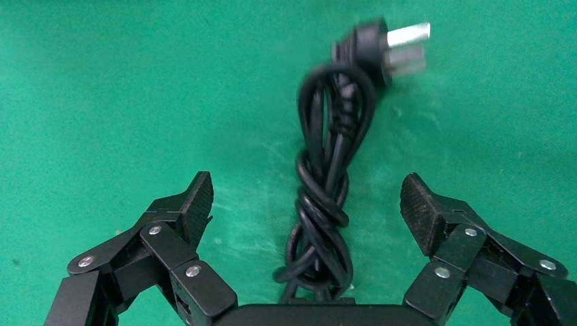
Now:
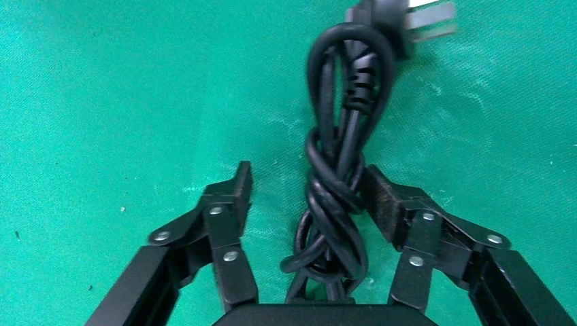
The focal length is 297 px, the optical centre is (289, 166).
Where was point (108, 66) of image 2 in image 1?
[101, 101]
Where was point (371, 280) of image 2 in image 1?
[350, 287]
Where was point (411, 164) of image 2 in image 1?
[378, 178]
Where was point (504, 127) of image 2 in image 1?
[456, 142]
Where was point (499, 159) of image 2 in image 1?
[454, 170]
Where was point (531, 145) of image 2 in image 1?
[481, 157]
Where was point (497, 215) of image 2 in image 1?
hidden
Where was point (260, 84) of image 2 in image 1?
[240, 113]
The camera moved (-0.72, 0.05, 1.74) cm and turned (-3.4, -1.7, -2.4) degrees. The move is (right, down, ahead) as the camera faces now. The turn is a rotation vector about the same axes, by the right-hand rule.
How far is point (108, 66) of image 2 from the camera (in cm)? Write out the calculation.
Match in image 1: (101, 101)
Lens distortion: small
Corrected for the turn = (101, 101) rotated by (3.4, 1.7, 2.4) degrees = (114, 76)
Shift in y = 76 - 66 = 10 px
Pixels from centre = 76 - 166 = -90 px
Depth = (focal length · move down - pixels from centre · move ahead) / shift = (297 · 0.05 - (-90) · 1.74) / 10 = (14.85 - (-156.6)) / 10 = 171.45 / 10 = 17.1 cm
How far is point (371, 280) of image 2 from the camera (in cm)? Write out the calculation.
Match in image 1: (350, 287)
Lens distortion: small
Corrected for the turn = (350, 287) rotated by (3.4, 1.7, 2.4) degrees = (353, 270)
Shift in x = 353 - 371 = -18 px
Pixels from centre = 353 - 289 = 64 px
Depth = (focal length · move right - pixels from centre · move ahead) / shift = (297 · (-0.72) - 64 · 1.74) / (-18) = (-213.84 - 111.36) / (-18) = -325.2 / (-18) = 18.1 cm
